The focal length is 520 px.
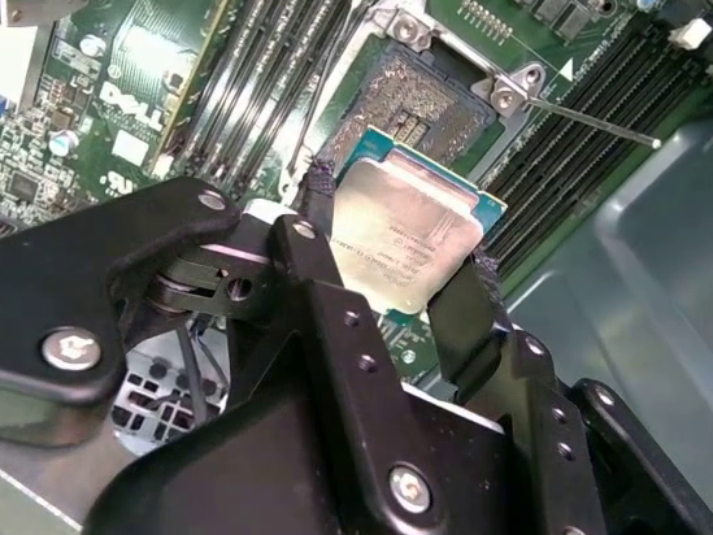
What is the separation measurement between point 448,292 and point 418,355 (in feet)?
0.443

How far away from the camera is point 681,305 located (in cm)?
17.1

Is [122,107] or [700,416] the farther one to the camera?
[122,107]

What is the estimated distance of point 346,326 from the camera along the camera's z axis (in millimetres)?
82

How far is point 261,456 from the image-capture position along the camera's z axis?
63 mm

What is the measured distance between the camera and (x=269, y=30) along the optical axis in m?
0.190

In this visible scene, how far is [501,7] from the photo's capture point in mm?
185

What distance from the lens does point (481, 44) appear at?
0.193 metres

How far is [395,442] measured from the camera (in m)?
0.066

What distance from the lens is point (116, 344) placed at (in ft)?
0.210

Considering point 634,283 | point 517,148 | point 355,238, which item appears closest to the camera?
point 355,238

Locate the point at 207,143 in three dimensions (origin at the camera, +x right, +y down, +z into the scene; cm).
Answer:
(-6.2, -5.1, 21.3)

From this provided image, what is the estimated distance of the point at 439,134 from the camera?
21.0cm

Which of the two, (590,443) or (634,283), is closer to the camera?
(590,443)

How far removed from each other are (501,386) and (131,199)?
8.2 cm

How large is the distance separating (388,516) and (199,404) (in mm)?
197

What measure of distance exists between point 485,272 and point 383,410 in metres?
0.085

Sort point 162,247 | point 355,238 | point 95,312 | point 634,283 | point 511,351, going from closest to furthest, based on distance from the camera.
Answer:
point 95,312
point 162,247
point 511,351
point 355,238
point 634,283

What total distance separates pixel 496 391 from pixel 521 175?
0.131m

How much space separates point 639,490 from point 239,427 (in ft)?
0.250

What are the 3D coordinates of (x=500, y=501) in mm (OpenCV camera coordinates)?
(22, 35, 77)

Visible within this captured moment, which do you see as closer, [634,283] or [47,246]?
[47,246]

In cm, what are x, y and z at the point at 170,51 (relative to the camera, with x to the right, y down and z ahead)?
(-7.2, -8.3, 19.8)
